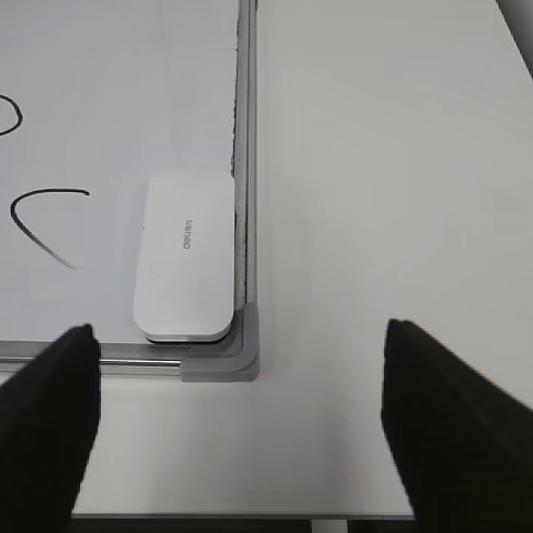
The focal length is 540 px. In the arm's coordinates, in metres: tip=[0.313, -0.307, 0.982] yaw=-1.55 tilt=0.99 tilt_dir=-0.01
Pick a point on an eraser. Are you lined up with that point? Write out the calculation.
Eraser: pixel (185, 253)
Spot straight below the gripper: (218, 496)
Gap right in the picture ≈ -0.023 m
Gap up in the picture ≈ 0.143 m
Picture right, in the arm's axes = (cos(yaw), sin(yaw)) = (cos(-1.55), sin(-1.55)) = (0.021, -1.000)
Picture up, in the arm's axes = (-sin(yaw), cos(yaw)) = (1.000, 0.021)
Move = gap right × picture right + gap up × picture up = -0.023 × (0.021, -1.000) + 0.143 × (1.000, 0.021) = (0.143, 0.026) m
New position = tip + move = (0.313, -0.307) + (0.143, 0.026) = (0.456, -0.281) m
Distance to move = √(0.143² + 0.026²) = 0.145 m
Lined up (within 0.02 m)? 0.145 ≥ 0.02, so no
